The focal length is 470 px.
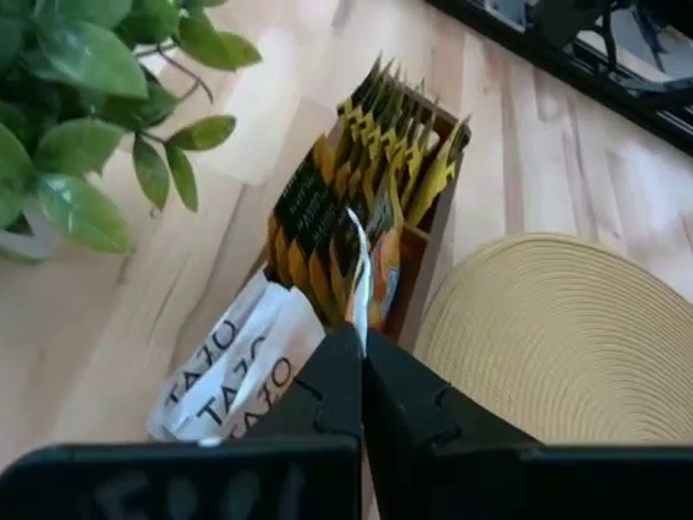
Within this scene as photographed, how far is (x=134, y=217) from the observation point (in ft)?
0.76

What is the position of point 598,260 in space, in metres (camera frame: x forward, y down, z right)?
(0.385, 0.001, 0.201)

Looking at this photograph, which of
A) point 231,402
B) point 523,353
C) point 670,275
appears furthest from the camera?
point 670,275

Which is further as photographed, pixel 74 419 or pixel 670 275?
pixel 670 275

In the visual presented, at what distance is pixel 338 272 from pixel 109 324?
10.6cm

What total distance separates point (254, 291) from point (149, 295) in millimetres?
80

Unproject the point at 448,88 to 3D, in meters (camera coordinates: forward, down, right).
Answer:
(0.421, -0.152, 0.090)

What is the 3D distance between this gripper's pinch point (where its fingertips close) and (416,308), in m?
0.12

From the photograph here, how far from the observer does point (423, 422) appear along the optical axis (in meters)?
0.06

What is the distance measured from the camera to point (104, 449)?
35mm

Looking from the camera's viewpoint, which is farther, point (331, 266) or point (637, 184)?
point (637, 184)

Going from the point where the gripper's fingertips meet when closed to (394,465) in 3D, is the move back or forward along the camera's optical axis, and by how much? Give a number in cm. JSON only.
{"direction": "back", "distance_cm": 3.6}

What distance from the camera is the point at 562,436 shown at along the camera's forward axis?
0.28m

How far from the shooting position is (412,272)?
9.29 inches

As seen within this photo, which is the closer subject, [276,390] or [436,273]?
[276,390]

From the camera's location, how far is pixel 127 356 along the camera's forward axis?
19.9 centimetres

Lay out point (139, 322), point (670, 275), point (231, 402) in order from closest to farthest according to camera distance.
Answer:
point (231, 402)
point (139, 322)
point (670, 275)

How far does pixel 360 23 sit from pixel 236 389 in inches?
14.48

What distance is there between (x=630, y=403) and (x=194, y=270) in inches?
11.65

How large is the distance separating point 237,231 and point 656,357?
321mm

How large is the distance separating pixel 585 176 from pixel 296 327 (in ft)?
1.27

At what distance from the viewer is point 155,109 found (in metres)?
0.15

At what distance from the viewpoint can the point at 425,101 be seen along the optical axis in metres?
0.28

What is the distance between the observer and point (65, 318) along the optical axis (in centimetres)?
19.6

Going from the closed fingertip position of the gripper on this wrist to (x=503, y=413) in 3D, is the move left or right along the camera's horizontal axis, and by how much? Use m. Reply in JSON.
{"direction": "right", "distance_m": 0.086}

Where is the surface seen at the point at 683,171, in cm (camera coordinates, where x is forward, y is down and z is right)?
(55.0, -10.1, 38.3)

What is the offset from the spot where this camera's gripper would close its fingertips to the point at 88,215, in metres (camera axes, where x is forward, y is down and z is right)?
(0.009, -0.032, -0.072)
